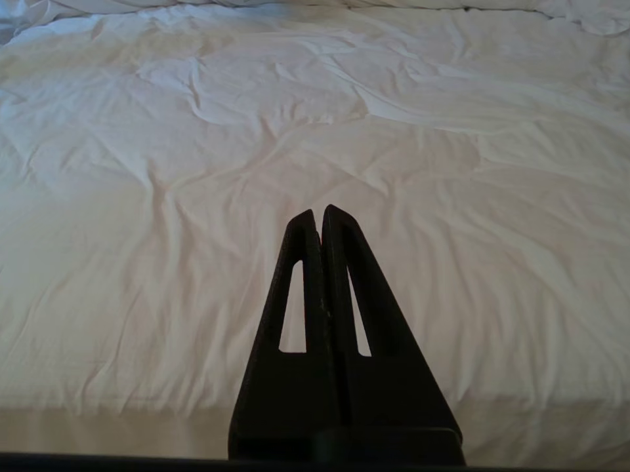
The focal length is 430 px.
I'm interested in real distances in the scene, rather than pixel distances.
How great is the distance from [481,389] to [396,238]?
0.605 ft

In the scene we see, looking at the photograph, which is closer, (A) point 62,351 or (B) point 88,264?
(A) point 62,351

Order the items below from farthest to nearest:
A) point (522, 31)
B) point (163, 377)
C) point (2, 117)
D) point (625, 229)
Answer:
point (522, 31) → point (2, 117) → point (625, 229) → point (163, 377)

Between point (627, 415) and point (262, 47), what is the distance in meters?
0.892

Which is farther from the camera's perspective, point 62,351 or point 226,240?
point 226,240

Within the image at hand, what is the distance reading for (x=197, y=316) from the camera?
0.414m

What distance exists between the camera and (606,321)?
1.389 feet

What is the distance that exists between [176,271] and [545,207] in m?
0.451

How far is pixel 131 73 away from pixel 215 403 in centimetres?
71.4

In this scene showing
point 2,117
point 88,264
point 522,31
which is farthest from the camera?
point 522,31

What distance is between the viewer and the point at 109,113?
70.7 centimetres

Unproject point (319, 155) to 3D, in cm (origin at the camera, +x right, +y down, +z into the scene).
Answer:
(0.4, -11.8, 62.7)

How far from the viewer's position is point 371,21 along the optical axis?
1075 millimetres

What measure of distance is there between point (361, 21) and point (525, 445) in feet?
3.299

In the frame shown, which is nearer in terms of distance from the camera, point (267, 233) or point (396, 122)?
point (267, 233)

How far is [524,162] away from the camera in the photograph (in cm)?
62.1

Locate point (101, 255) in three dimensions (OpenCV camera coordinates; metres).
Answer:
(-0.245, 0.022, 0.464)

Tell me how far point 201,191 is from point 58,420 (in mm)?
309

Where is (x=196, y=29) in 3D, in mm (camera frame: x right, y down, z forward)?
(-293, -506, 1014)

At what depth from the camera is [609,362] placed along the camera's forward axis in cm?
39.5

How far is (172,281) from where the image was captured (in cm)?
43.9

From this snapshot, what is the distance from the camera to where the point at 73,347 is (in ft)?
1.284

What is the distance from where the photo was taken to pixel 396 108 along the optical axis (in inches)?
29.19
